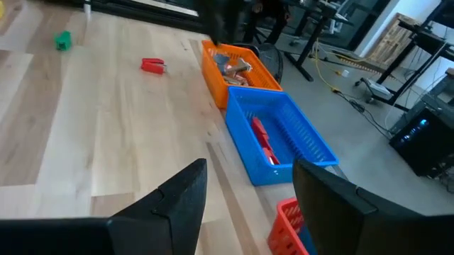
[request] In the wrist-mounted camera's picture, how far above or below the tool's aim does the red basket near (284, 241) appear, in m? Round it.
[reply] 0.12 m down.
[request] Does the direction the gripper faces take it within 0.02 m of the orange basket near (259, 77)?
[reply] Nope.
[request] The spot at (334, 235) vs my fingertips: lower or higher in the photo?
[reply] Lower.
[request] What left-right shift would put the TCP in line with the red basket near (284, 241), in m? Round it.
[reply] 0.04 m to the right.
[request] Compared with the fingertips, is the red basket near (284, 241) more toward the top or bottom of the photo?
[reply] Bottom.
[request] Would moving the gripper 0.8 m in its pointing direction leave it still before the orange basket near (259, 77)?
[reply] Nope.
